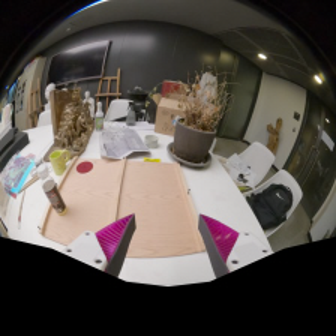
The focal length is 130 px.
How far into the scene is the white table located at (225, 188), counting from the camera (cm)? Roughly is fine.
61 centimeters.

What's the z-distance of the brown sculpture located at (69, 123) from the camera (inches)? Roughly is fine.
It's about 20 inches away.

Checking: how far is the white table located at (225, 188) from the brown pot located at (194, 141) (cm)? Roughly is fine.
I get 28 centimeters.

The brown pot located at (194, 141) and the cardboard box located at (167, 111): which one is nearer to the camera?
Should be the brown pot.

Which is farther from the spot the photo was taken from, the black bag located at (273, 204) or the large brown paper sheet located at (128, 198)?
The black bag is the more distant one.

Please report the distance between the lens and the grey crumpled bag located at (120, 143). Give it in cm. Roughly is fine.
It's 75 centimeters away.

